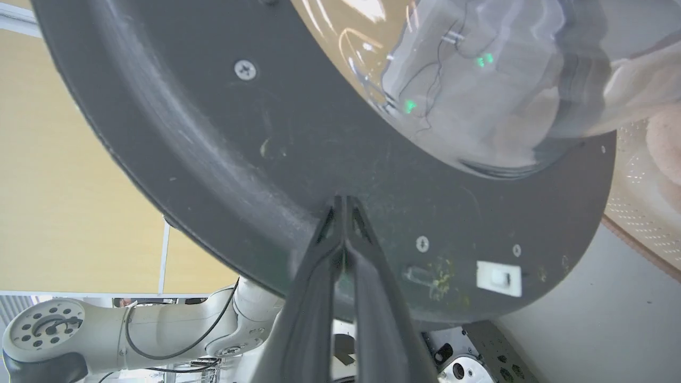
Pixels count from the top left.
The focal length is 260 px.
Query: From where this photo was taken, how far away is the surface at (617, 234) in mm? No need to be exact. Write numbers in words.
Result: three hundred seven millimetres
